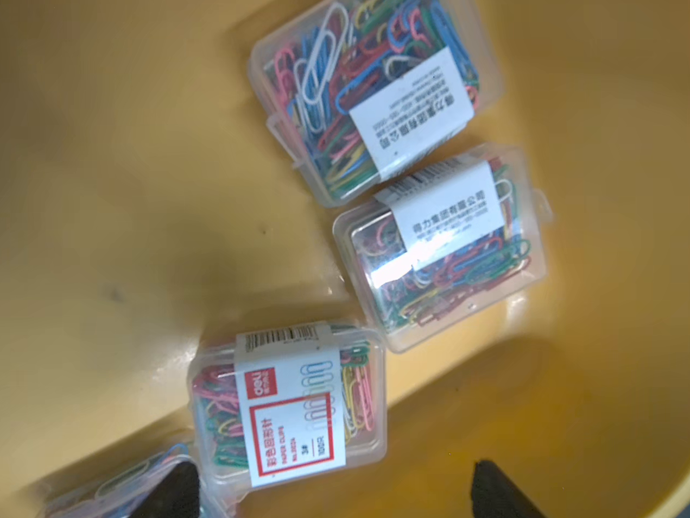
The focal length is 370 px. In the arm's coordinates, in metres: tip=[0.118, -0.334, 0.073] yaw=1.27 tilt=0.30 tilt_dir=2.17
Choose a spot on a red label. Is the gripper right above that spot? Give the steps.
Red label: pixel (287, 403)
Going straight down, the gripper lands at: (316, 399)
Offset right in the picture ≈ -0.009 m
Offset up in the picture ≈ 0.000 m
Picture right, in the arm's axes = (cos(yaw), sin(yaw)) = (cos(1.27), sin(1.27)) = (0.296, 0.955)
Picture up, in the arm's axes = (-sin(yaw), cos(yaw)) = (-0.955, 0.296)
Move = offset right * picture right + offset up * picture up = -0.009 * (0.296, 0.955) + 0.000 * (-0.955, 0.296) = (-0.003, -0.009) m
New position = tip + move = (0.118, -0.334) + (-0.003, -0.009) = (0.115, -0.343) m
Distance to move = sqrt((-0.003)^2 + (-0.009)^2) = 0.009 m
Lined up (within 0.02 m)? 0.009 < 0.02, so yes
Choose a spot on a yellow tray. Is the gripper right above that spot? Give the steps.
Yellow tray: pixel (45, 161)
Going straight down, the gripper lands at: (316, 399)
Offset right in the picture ≈ -0.085 m
Offset up in the picture ≈ 0.075 m
Picture right, in the arm's axes = (cos(yaw), sin(yaw)) = (cos(1.27), sin(1.27)) = (0.296, 0.955)
Picture up, in the arm's axes = (-sin(yaw), cos(yaw)) = (-0.955, 0.296)
Move = offset right * picture right + offset up * picture up = -0.085 * (0.296, 0.955) + 0.075 * (-0.955, 0.296) = (-0.097, -0.059) m
New position = tip + move = (0.118, -0.334) + (-0.097, -0.059) = (0.021, -0.393) m
Distance to move = sqrt((-0.097)^2 + (-0.059)^2) = 0.114 m
Lined up (within 0.02 m)? 0.114 >= 0.02, so no
